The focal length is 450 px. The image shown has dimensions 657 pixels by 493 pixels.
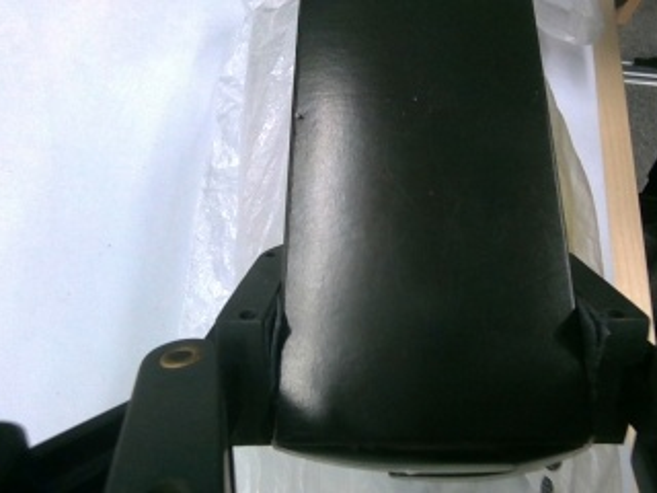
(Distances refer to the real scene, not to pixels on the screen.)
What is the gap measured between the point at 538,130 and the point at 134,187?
21.8 centimetres

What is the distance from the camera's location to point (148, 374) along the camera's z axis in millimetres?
68

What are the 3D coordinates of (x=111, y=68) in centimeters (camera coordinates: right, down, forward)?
(-13.3, -11.0, 28.7)

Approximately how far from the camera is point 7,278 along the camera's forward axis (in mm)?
230

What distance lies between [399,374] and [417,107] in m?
0.054

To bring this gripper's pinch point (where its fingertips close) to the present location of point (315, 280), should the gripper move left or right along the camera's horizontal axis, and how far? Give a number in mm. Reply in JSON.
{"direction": "left", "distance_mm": 23}

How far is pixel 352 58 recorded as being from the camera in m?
0.098

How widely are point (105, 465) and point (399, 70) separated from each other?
89mm

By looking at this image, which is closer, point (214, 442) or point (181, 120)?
point (214, 442)

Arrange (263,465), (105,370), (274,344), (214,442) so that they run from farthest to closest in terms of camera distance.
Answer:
(105,370) > (263,465) > (274,344) > (214,442)

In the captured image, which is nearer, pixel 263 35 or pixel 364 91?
pixel 364 91

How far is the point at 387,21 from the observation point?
0.337ft

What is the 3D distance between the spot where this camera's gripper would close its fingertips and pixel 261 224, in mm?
131

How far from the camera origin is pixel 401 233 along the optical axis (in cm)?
8.4

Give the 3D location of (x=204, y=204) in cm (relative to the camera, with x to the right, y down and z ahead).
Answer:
(-6.5, -2.2, 24.2)

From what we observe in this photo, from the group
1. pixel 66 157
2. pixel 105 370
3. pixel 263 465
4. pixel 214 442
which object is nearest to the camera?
pixel 214 442

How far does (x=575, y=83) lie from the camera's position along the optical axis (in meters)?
0.269

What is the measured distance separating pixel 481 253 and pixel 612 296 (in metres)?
0.025

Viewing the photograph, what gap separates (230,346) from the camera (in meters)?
0.077

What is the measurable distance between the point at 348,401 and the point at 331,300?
1.8 cm

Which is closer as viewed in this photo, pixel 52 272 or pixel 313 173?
pixel 313 173

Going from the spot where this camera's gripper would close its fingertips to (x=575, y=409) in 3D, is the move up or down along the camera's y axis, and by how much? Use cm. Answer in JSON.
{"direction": "down", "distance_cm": 2.0}

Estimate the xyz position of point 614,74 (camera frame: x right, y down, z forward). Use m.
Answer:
(0.187, -0.112, 0.273)

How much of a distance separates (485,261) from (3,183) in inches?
10.61

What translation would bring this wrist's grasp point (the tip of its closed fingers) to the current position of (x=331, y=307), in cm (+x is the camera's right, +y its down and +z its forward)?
(-2.0, 0.3, -3.0)

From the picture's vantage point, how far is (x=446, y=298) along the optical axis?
7.9 centimetres

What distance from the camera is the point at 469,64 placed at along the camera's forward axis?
0.094m
